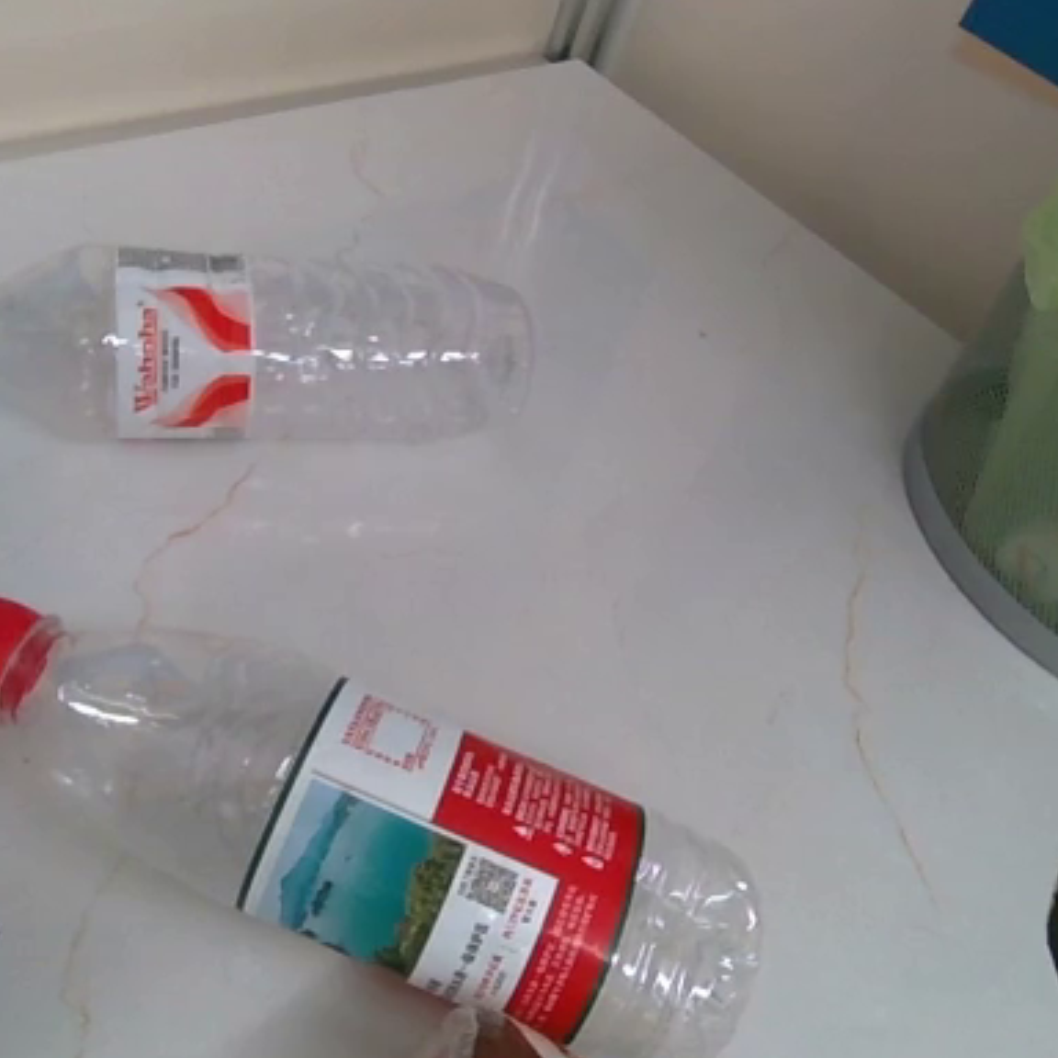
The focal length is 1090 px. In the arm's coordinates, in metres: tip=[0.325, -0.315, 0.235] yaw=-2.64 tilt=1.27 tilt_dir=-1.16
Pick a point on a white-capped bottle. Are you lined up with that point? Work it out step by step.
White-capped bottle: at (103, 343)
Going straight down, the gripper lands: below the picture
Offset right in the picture ~ -0.095 m
Offset up in the picture ~ 0.252 m
Picture right, in the arm's axes = (cos(yaw), sin(yaw)) = (cos(-2.64), sin(-2.64)) = (-0.877, -0.481)
Picture up, in the arm's axes = (-sin(yaw), cos(yaw)) = (0.481, -0.877)
Move = offset right * picture right + offset up * picture up = -0.095 * (-0.877, -0.481) + 0.252 * (0.481, -0.877) = (0.205, -0.175) m
New position = tip + move = (0.325, -0.315) + (0.205, -0.175) = (0.530, -0.490) m
Length of the move = sqrt(0.205**2 + (-0.175)**2) = 0.270 m
Lined up (within 0.02 m)? 0.270 >= 0.02, so no
